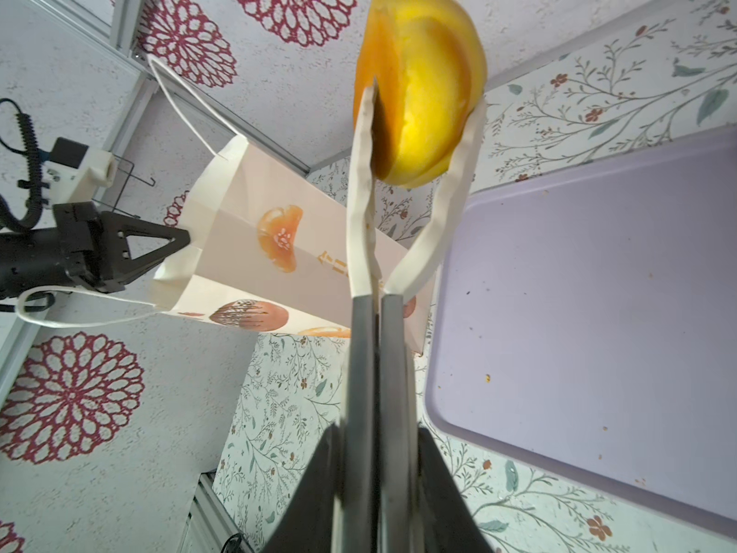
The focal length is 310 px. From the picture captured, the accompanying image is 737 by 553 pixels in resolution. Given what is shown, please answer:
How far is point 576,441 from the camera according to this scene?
0.830ft

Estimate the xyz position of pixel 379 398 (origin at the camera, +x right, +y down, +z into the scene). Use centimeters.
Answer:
(0.3, 3.0, 8.3)

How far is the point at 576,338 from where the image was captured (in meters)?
0.274

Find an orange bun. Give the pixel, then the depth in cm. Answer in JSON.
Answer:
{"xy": [422, 91], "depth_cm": 10.0}

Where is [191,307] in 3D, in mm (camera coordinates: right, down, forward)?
(-140, 23, 251)

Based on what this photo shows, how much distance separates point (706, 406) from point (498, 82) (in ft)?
1.397

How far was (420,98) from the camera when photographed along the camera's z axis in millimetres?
101

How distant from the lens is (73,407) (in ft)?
1.912

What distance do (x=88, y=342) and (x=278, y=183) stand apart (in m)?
0.581

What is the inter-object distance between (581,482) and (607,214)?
0.220 metres

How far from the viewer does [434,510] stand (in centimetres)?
6.4

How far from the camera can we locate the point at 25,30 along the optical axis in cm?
53.8

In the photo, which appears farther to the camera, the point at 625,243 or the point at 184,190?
the point at 184,190

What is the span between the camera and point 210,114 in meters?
0.723

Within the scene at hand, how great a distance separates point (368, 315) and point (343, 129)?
0.678 meters

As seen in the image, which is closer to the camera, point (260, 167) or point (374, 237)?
point (374, 237)

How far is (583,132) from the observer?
328 mm

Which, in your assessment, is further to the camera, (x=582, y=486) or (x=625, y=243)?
(x=625, y=243)
